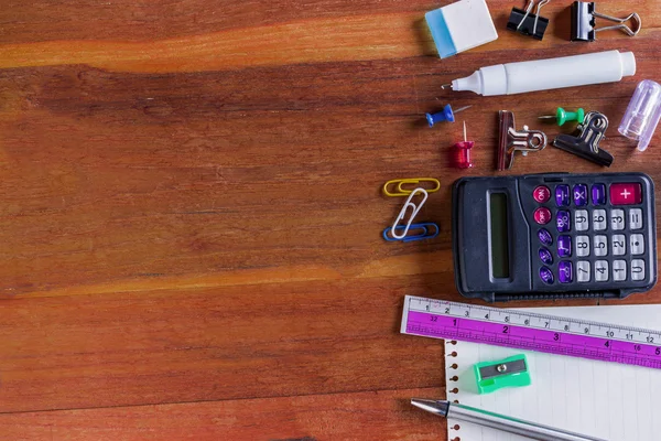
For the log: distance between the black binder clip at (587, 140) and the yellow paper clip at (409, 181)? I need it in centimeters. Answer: about 9 centimeters
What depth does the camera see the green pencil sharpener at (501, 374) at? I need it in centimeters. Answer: about 47 centimeters
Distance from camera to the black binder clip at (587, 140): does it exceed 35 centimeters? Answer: yes
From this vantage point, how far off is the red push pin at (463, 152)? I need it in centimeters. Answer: about 47 centimeters
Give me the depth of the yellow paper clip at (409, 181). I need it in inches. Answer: about 19 inches
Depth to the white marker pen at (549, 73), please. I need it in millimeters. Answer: about 465 millimeters
